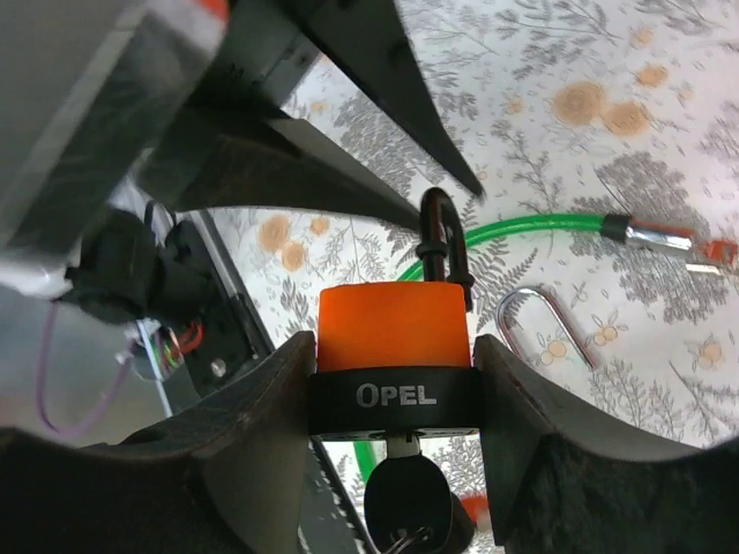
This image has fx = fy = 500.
Query: Would you say pixel column 97, row 436 or pixel column 116, row 238 is farther from the camera?
Result: Pixel column 97, row 436
Query: Hey, which is nearer the camera, pixel column 493, row 217 or pixel column 736, row 260?
Result: Pixel column 736, row 260
Query: Depth estimate for pixel column 613, row 209, please. No need to be exact.
Result: Around 35 cm
Query: Compute the depth of pixel column 23, row 521 in camera coordinates. No need to be exact.
Result: Around 4 cm
Query: Range to pixel column 619, row 77? No need to be exact.
Result: Around 38 cm
